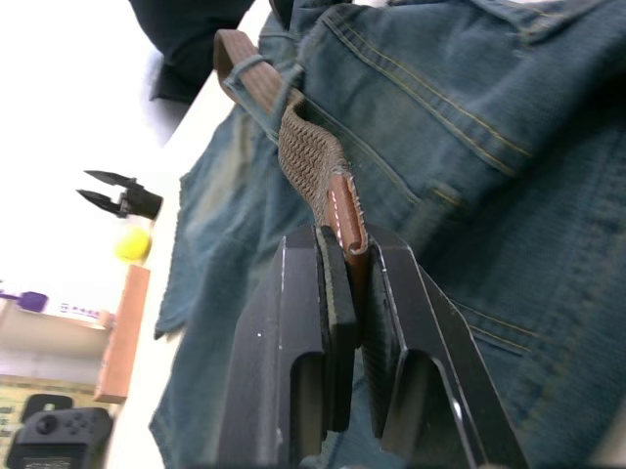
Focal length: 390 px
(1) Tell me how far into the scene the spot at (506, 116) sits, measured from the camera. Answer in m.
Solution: Estimated at 0.140 m.
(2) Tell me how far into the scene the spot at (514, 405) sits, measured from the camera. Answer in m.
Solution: Estimated at 0.124 m.
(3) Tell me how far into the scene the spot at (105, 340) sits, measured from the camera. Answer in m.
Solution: Estimated at 0.545 m.
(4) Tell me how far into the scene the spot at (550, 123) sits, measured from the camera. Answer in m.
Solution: Estimated at 0.135 m.
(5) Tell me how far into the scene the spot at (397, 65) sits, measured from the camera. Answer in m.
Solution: Estimated at 0.207 m.
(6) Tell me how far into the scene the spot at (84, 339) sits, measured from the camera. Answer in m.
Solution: Estimated at 0.535 m.
